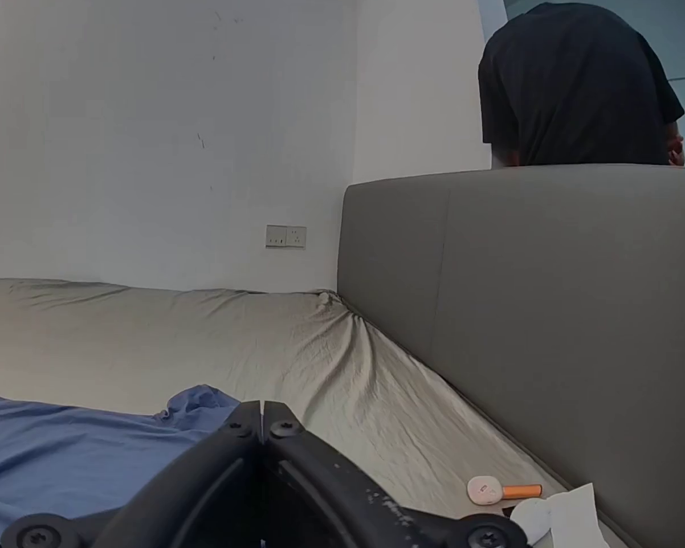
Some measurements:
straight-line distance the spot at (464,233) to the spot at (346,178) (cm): 86.7
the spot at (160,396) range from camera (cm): 53.8
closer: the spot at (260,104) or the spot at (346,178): spot at (260,104)
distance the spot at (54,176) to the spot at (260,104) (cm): 98.1
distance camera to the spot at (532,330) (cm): 52.1
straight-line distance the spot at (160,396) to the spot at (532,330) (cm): 70.6
